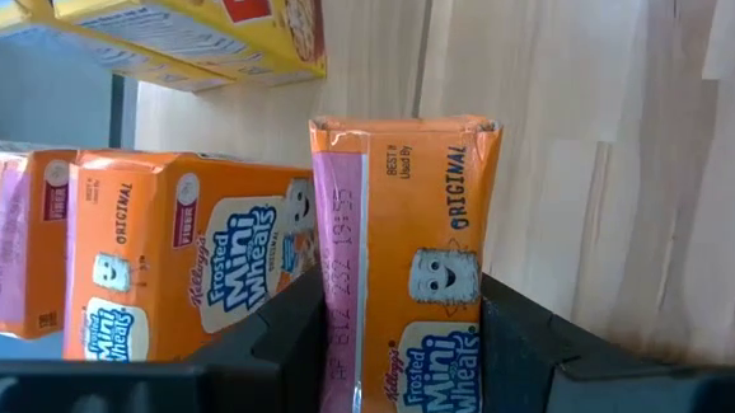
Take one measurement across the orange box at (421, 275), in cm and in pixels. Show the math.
True size ≈ 3.1 cm
Opposite edges: (323, 275), (482, 275)
Size in pixels = 482 - 323 = 159 px
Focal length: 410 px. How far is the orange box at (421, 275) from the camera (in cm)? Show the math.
Distance = focal length * true size / size in pixels = 410 * 3.1 / 159 = 8.0 cm
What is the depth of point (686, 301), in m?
0.293
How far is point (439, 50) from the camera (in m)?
0.349
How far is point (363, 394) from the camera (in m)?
0.080
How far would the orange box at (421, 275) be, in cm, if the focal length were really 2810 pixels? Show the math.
Distance = focal length * true size / size in pixels = 2810 * 3.1 / 159 = 54.8 cm
